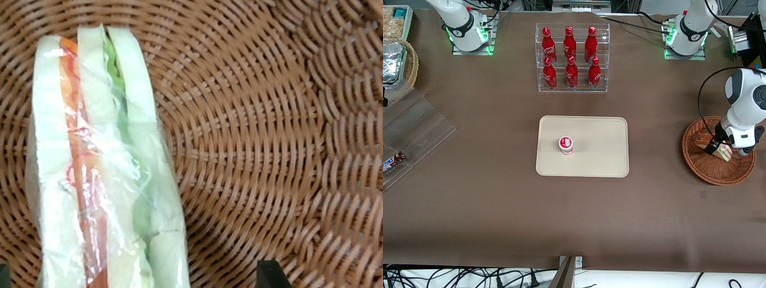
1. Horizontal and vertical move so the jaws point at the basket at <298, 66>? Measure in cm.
8.6 centimeters to the right and 6.8 centimeters up
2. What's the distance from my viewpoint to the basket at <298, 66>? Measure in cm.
22.3 centimeters
